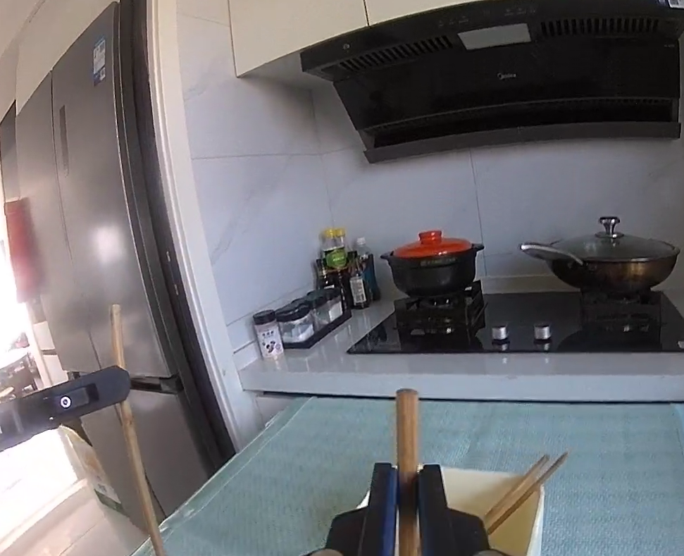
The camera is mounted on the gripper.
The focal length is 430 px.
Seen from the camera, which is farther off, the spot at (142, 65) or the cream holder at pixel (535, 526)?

The spot at (142, 65).

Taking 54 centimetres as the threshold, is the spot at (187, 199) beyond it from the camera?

yes

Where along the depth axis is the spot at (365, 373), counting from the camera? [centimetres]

Close to 83.3 centimetres.

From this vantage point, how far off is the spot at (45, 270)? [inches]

Roughly 53.4 inches from the viewpoint.

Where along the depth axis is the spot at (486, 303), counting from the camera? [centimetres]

About 111.7 centimetres.

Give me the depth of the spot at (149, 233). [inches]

Estimated at 36.3 inches.

